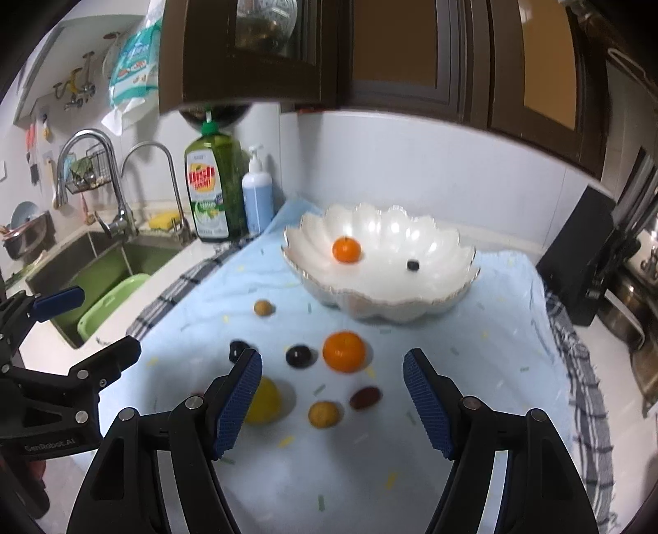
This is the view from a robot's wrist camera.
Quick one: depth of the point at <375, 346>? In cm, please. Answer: 28.2 centimeters
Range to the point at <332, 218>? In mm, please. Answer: 449 millimeters
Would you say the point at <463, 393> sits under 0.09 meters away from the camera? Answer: no
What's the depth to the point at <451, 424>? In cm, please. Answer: 6.5 centimeters
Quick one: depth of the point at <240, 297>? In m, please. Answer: 0.343 meters
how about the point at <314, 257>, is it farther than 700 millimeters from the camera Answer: no
